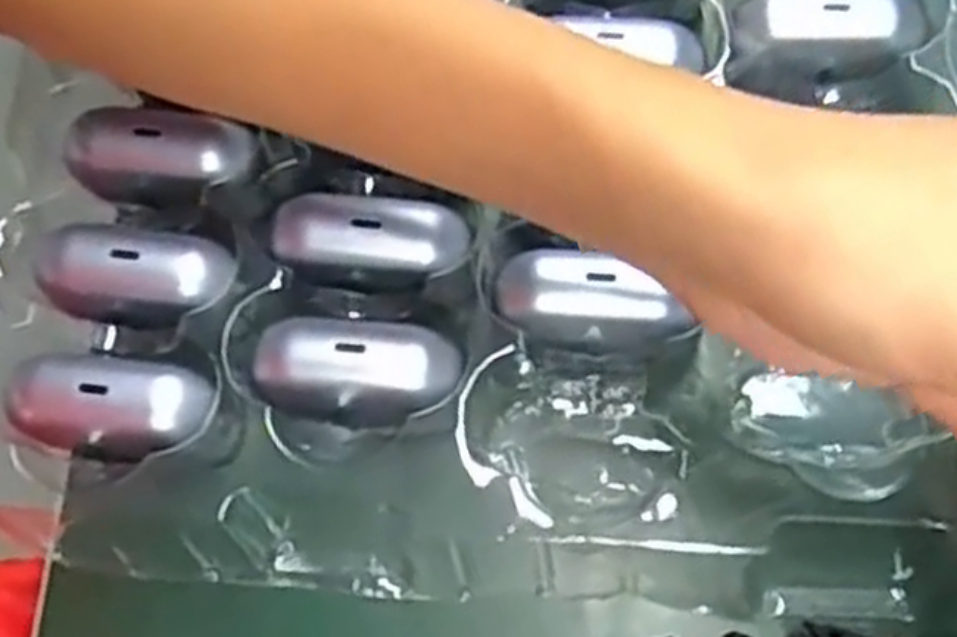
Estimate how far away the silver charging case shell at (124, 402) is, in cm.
30.3
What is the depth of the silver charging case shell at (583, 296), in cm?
31.2
